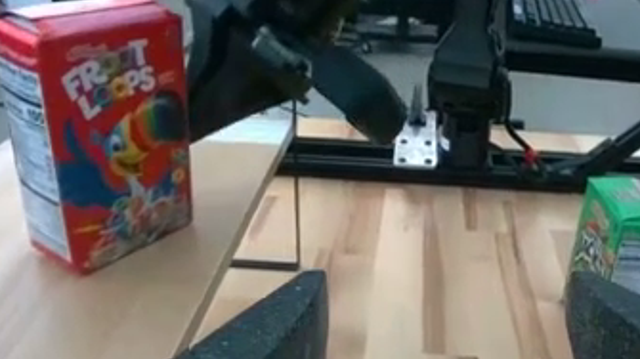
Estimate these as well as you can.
Question: How long is the red cereal box near x=88, y=52, as best you can tell?
(a) 24.3 cm
(b) 12.6 cm
Answer: (b)

Question: The green box near x=627, y=228 or the red cereal box near x=88, y=52: which one is nearer the camera?
(a) the red cereal box
(b) the green box
Answer: (a)

Question: Determine the distance from the green box near x=627, y=228 to the red cereal box near x=88, y=52.
(a) 18.2 cm
(b) 34.9 cm
Answer: (b)

